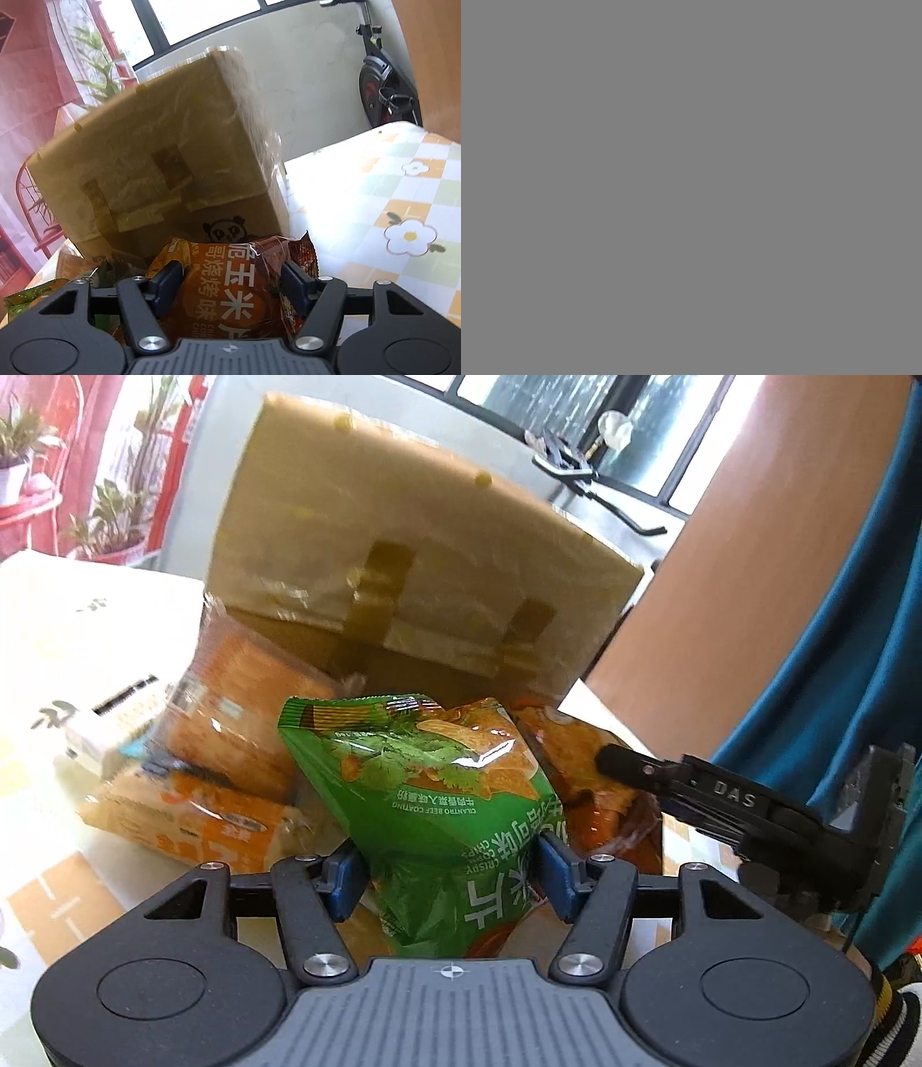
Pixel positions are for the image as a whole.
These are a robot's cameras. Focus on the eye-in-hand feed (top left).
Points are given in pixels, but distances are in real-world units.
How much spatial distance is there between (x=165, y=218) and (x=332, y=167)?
0.304 metres

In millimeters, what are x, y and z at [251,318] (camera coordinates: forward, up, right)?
(114, -61, 10)

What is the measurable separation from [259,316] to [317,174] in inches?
14.16

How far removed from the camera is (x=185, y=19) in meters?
1.592

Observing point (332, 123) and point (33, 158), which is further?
point (332, 123)

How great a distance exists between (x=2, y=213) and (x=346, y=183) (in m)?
1.218

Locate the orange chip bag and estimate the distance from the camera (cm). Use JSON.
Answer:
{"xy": [233, 282], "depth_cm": 12.0}

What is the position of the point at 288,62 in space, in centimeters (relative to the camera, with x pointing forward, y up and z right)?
(157.0, 81.2, 37.3)

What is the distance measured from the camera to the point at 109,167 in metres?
0.264

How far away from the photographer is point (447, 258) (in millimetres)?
177

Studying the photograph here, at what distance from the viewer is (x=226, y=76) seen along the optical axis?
0.212 metres

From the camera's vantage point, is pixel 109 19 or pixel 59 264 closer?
pixel 59 264

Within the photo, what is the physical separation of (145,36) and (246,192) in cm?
187.4

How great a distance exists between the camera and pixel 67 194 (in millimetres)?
298

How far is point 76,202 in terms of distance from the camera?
11.88 inches

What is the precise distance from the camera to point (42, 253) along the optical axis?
3.101ft

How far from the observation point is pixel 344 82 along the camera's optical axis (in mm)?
1575
